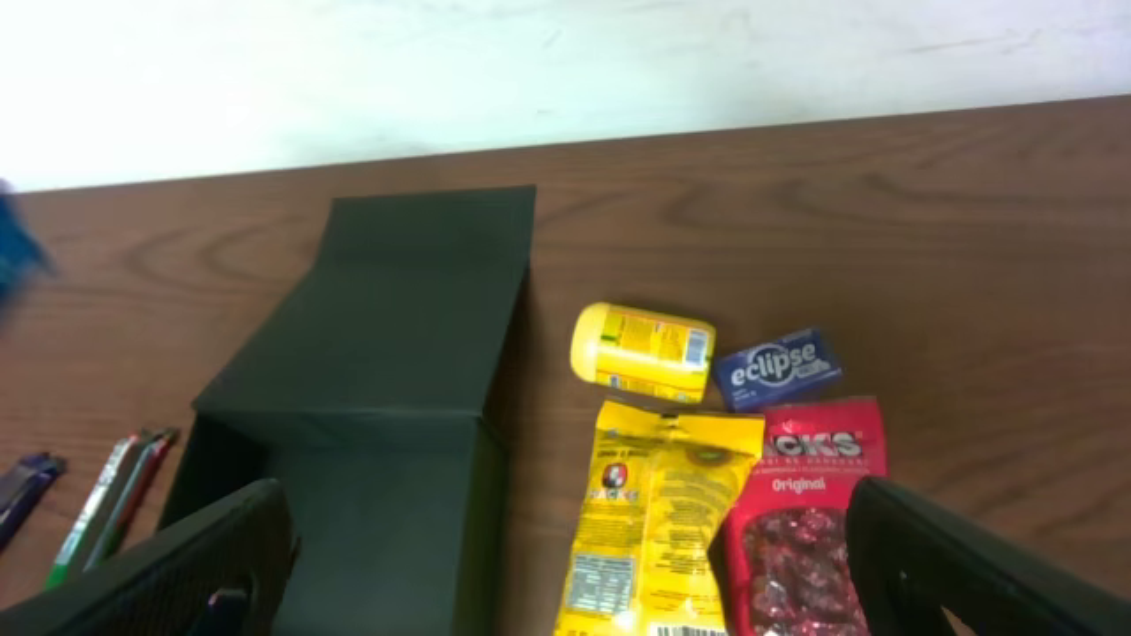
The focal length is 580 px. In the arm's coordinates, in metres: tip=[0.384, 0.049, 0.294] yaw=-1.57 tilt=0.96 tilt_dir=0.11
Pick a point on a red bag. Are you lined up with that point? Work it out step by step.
Red bag: at (783, 529)
Going straight down, the gripper lands at: (637, 610)
Gap right in the image: about 0.088 m
Gap up in the image: about 0.044 m
Image right, in the arm's axes = (cos(yaw), sin(yaw)) = (cos(-1.57), sin(-1.57)) = (0.001, -1.000)
Image up, in the arm's axes = (-sin(yaw), cos(yaw)) = (1.000, 0.001)
Move = gap right * image right + gap up * image up = 0.088 * (0.001, -1.000) + 0.044 * (1.000, 0.001) = (0.044, -0.088) m
Goal = tip + move = (0.384, 0.049) + (0.044, -0.088) = (0.428, -0.039) m
Length of the move = sqrt(0.044^2 + (-0.088)^2) = 0.098 m
Lined up (within 0.02 m)? 0.098 >= 0.02, so no
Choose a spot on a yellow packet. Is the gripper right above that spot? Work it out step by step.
Yellow packet: at (674, 461)
Going straight down, the gripper lands at: (637, 610)
Gap right in the image: about 0.027 m
Gap up in the image: about 0.082 m
Image right, in the arm's axes = (cos(yaw), sin(yaw)) = (cos(-1.57), sin(-1.57)) = (0.001, -1.000)
Image up, in the arm's axes = (-sin(yaw), cos(yaw)) = (1.000, 0.001)
Move = gap right * image right + gap up * image up = 0.027 * (0.001, -1.000) + 0.082 * (1.000, 0.001) = (0.082, -0.027) m
Goal = tip + move = (0.384, 0.049) + (0.082, -0.027) = (0.466, 0.022) m
Length of the move = sqrt(0.082^2 + (-0.027)^2) = 0.086 m
Lined up (within 0.02 m)? 0.086 >= 0.02, so no
